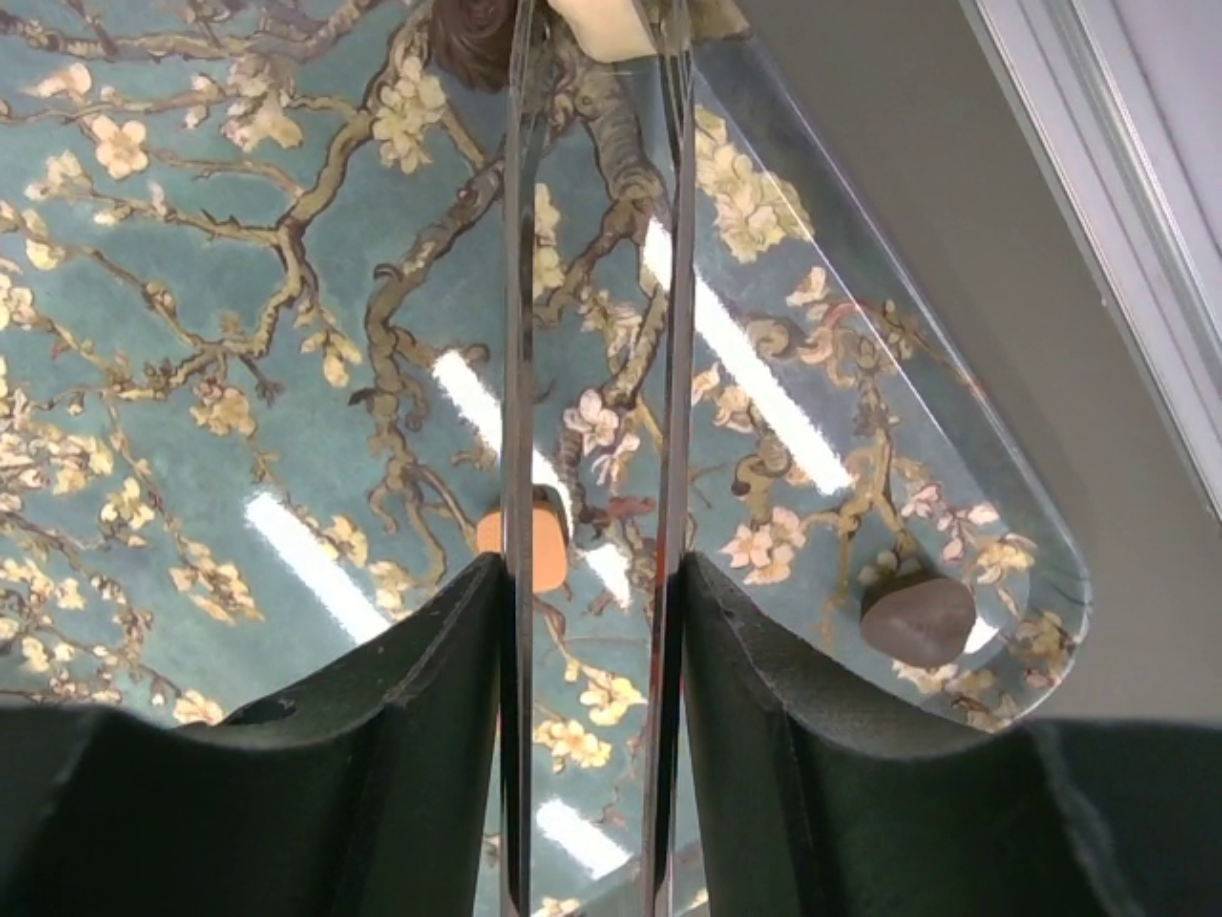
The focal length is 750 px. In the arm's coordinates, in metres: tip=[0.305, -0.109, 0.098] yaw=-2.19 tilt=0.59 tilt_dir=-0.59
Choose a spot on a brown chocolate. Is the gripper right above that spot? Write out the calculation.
Brown chocolate: pixel (919, 616)
Going straight down, the gripper lands at: (601, 460)
Error right in the picture ≈ 0.094 m
Error up in the picture ≈ -0.042 m
Picture right, in the arm's axes = (cos(yaw), sin(yaw)) = (cos(-2.19), sin(-2.19)) = (-0.580, -0.814)
Picture up, in the arm's axes = (-sin(yaw), cos(yaw)) = (0.814, -0.580)
Move = error right · picture right + error up · picture up = 0.094 · (-0.580, -0.814) + (-0.042) · (0.814, -0.580) = (-0.089, -0.052) m
Target = tip + move = (0.305, -0.109) + (-0.089, -0.052) = (0.216, -0.161) m
Length of the move = √((-0.089)² + (-0.052)²) = 0.103 m
Lined up (within 0.02 m)? 0.103 ≥ 0.02, so no
